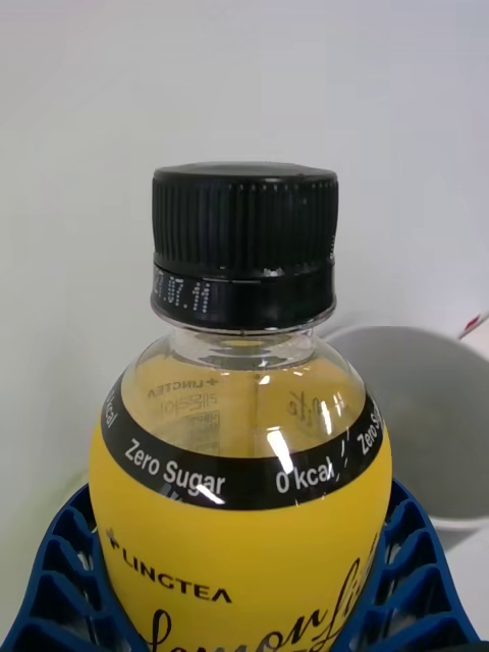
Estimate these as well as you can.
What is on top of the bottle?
A black screw cap

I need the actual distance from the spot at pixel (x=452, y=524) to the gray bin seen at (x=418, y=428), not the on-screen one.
7.1 inches

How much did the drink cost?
The photo doesn't show the price, so I can't tell.

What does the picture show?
A yellow-labelled Lingtea bottle with a black cap sits between blue ribbed gripper fingers, with a pale round container behind it against a plain light background.

